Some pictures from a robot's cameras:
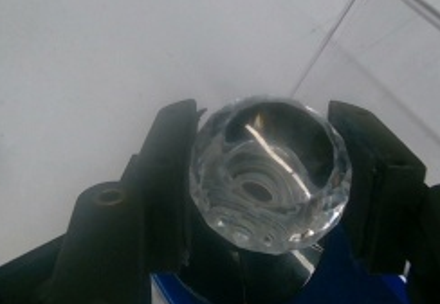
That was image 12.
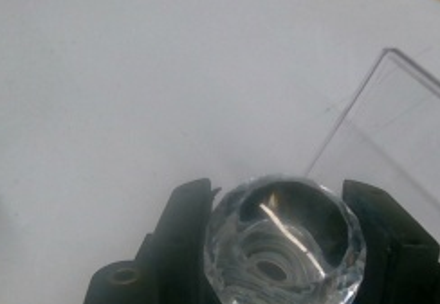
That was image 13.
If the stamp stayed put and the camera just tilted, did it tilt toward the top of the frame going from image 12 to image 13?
yes
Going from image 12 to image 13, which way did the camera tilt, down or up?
up
